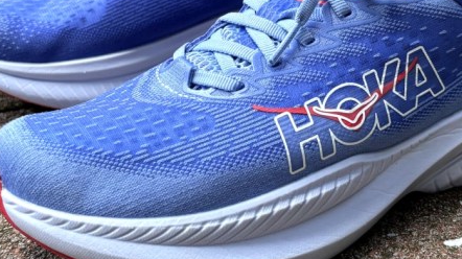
The depth of the rubber outsole at (x=306, y=203) is 48.7 cm.
